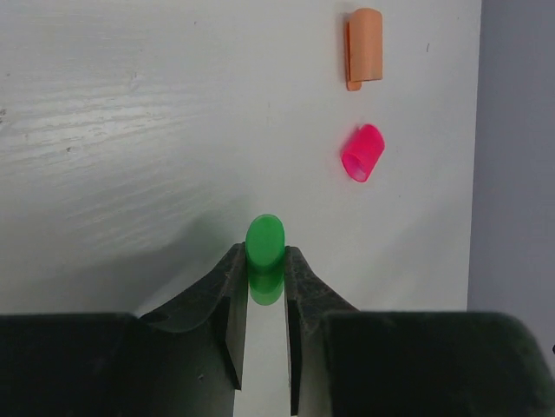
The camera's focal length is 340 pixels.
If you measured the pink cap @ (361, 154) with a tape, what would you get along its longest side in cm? around 3.6 cm
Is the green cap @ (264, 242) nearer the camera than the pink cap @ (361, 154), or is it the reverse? the green cap
